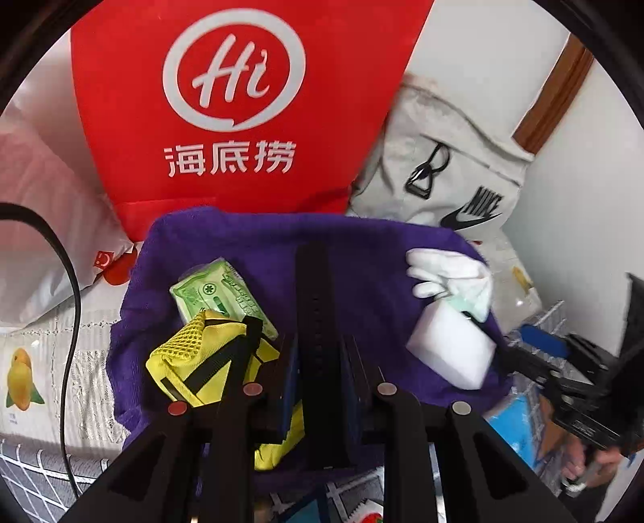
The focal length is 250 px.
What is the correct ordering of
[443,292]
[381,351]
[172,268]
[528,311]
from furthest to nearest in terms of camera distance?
1. [528,311]
2. [443,292]
3. [381,351]
4. [172,268]

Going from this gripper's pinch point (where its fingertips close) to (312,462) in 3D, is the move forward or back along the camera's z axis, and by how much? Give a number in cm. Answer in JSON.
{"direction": "back", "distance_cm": 3.3}

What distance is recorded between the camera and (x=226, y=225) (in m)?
0.193

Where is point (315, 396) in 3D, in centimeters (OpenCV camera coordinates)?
(-0.1, 5.7, 11.2)

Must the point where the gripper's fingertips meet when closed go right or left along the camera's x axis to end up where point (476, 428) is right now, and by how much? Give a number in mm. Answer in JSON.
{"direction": "right", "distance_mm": 50}

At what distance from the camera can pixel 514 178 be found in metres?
0.273

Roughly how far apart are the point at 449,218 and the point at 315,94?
0.215m

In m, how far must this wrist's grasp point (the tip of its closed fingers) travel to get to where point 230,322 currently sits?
0.054

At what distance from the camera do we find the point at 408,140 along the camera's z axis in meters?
0.208

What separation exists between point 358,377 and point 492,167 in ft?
1.037

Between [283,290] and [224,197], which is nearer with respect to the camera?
[224,197]

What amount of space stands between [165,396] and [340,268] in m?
0.186

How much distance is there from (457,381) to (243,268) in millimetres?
219

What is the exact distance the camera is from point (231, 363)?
136mm

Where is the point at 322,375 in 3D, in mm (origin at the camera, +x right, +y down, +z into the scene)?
(2, 47, 116)

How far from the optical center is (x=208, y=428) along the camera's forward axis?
0.215 feet

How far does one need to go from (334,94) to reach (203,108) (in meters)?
0.084

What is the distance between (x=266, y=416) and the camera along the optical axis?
2.75 inches

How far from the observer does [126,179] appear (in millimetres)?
138

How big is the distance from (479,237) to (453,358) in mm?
259

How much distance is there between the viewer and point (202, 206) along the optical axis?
7.27 inches

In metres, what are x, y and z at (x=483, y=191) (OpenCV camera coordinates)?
(0.209, -0.111, 0.246)

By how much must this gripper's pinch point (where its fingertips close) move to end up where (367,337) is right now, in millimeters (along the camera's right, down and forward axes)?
(44, 16, 79)

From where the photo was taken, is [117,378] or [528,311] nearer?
[117,378]

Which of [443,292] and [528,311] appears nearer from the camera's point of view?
[443,292]

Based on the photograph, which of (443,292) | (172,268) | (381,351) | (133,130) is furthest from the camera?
(443,292)

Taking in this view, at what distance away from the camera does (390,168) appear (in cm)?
22.6
